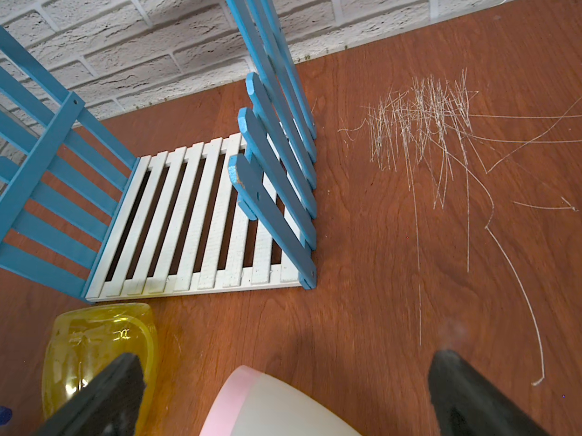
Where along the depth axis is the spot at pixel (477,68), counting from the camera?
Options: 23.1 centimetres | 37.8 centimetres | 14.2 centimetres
37.8 centimetres
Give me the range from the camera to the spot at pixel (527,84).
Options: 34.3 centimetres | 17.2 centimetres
34.3 centimetres
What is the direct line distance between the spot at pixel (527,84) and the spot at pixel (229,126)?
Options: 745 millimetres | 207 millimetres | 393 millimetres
393 millimetres
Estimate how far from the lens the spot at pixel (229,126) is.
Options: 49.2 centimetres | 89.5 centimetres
49.2 centimetres
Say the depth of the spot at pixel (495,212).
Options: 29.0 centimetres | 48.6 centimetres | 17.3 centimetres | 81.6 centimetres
29.0 centimetres
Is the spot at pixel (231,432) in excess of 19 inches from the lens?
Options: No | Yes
No
